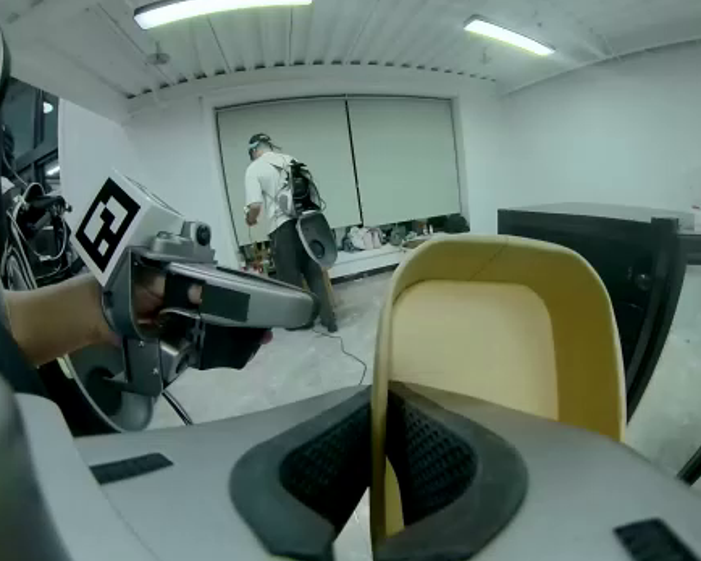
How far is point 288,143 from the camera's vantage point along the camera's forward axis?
3.009 metres

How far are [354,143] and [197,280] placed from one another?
360.8 cm

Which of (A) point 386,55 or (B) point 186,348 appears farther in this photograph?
(A) point 386,55

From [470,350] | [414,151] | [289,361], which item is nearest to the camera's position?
[470,350]

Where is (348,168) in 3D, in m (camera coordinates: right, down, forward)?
(-0.064, -1.582, 3.285)

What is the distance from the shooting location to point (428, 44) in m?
2.147

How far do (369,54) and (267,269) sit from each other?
9.802 ft

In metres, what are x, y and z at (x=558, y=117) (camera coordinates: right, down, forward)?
(3.024, -2.442, 2.382)

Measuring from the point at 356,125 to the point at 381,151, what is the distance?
0.533m

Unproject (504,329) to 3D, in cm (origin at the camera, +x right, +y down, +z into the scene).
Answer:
(9.3, 3.1, 12.9)

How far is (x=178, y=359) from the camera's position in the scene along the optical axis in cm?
17.7

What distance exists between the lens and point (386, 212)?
11.753 feet

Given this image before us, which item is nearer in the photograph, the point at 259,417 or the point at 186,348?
the point at 259,417

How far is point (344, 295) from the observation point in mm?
3073

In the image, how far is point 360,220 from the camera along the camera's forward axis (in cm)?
354.0

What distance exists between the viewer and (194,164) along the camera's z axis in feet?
8.818

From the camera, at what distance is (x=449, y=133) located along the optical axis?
133.46 inches

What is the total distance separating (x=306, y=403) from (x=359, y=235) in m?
3.464

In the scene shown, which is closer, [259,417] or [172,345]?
[259,417]

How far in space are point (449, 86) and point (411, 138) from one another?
112.2cm

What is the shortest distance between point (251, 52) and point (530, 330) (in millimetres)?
3456

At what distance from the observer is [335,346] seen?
6.740 ft

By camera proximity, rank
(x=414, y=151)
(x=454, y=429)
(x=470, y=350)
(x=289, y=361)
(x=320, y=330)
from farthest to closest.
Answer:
(x=414, y=151)
(x=320, y=330)
(x=289, y=361)
(x=470, y=350)
(x=454, y=429)
